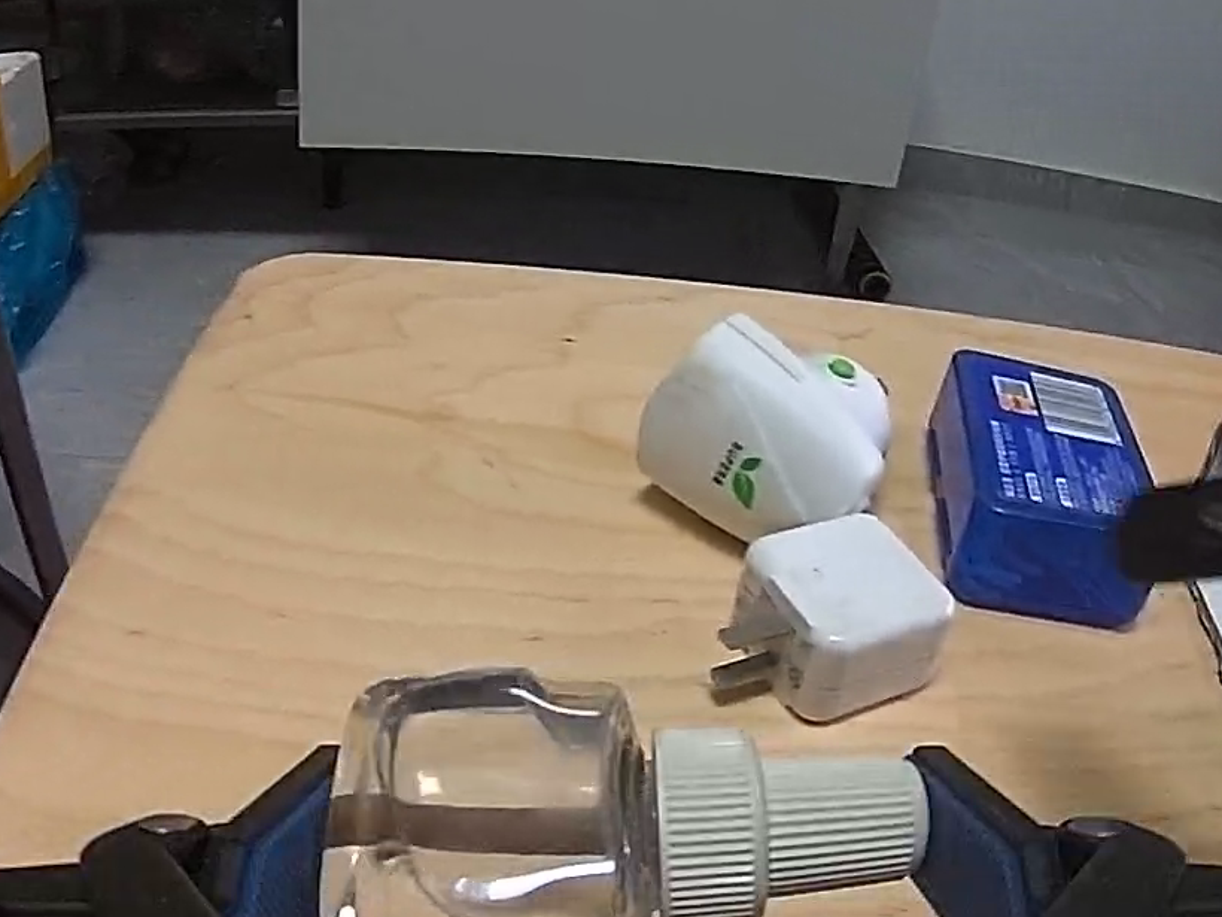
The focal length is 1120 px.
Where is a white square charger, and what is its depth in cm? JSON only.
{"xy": [842, 616], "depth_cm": 24.2}
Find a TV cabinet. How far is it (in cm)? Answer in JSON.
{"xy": [611, 64], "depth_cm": 97.3}
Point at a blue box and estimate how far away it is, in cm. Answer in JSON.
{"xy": [1036, 482], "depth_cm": 28.3}
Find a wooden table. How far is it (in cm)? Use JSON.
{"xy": [373, 512], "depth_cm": 29.3}
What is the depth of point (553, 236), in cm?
129.5
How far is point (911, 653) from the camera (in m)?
0.250
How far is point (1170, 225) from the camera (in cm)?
159.9
